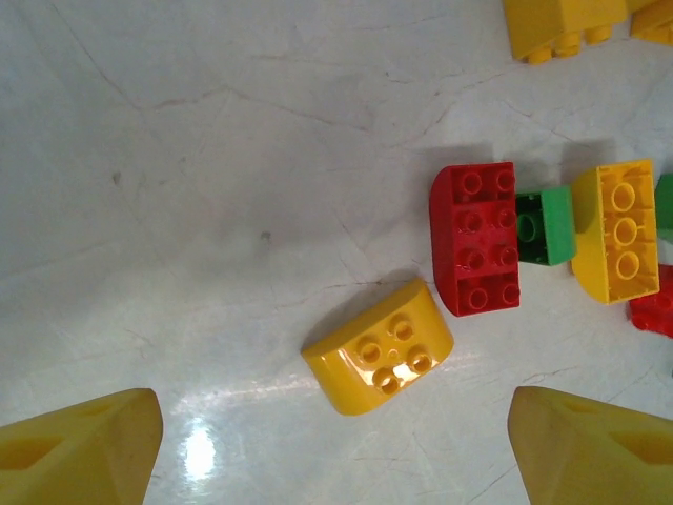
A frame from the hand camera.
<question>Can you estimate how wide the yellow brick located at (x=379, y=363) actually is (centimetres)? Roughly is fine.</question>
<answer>About 4 cm.</answer>
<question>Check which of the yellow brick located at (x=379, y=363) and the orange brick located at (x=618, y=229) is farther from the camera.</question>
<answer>The orange brick.</answer>
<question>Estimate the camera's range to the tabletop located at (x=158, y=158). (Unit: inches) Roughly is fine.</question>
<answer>About 6 in.</answer>
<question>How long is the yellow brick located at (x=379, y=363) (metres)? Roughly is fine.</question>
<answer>About 0.06 m.</answer>
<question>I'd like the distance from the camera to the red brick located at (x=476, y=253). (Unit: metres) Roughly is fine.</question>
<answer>About 0.17 m.</answer>
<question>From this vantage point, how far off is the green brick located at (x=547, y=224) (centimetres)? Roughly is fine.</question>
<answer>About 17 cm.</answer>
